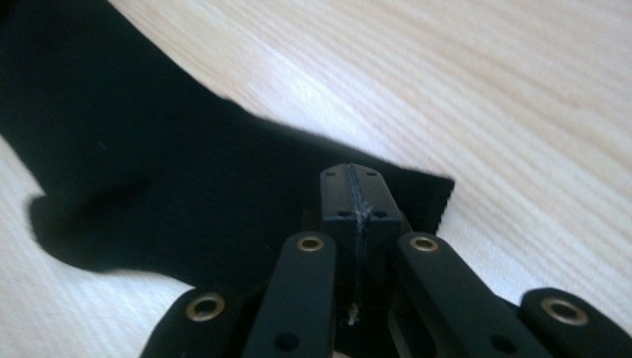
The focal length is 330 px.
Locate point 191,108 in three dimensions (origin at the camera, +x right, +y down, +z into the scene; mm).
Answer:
(-51, -29, 133)

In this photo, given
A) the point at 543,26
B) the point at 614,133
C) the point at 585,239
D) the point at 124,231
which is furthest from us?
the point at 543,26

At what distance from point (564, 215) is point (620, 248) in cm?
2.1

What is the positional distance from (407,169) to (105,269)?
11.2cm

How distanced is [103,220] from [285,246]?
0.215ft

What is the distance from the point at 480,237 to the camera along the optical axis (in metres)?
0.12

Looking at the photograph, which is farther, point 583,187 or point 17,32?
point 17,32

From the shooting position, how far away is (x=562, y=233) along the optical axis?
12.4 centimetres

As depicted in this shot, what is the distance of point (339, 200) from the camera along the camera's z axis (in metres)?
0.09

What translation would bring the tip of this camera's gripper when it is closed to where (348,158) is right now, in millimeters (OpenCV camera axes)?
(4, -14, 16)

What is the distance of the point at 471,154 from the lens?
0.14 metres

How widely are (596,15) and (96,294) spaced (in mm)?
270

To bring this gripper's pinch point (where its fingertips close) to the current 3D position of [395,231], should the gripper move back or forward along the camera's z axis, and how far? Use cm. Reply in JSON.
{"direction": "back", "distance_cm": 3.3}

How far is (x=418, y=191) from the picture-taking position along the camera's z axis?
0.11 m

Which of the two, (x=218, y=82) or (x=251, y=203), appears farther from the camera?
(x=218, y=82)

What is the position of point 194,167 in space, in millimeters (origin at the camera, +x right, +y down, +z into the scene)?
(-41, -4, 110)

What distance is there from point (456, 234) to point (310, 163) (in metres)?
0.06

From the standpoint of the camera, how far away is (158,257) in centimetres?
9.3

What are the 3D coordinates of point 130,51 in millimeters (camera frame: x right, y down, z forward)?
(-92, -63, 160)

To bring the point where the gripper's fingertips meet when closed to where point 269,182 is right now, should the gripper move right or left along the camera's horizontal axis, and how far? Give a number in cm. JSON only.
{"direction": "left", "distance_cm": 2.4}

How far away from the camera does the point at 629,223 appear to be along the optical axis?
0.411 ft

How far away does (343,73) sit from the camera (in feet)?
0.52

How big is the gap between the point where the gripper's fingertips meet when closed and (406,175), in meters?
0.03

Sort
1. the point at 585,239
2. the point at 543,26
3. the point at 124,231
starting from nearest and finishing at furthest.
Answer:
1. the point at 124,231
2. the point at 585,239
3. the point at 543,26

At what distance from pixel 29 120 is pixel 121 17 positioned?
72mm

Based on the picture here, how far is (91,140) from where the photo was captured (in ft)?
0.41

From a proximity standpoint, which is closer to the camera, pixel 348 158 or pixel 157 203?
pixel 157 203
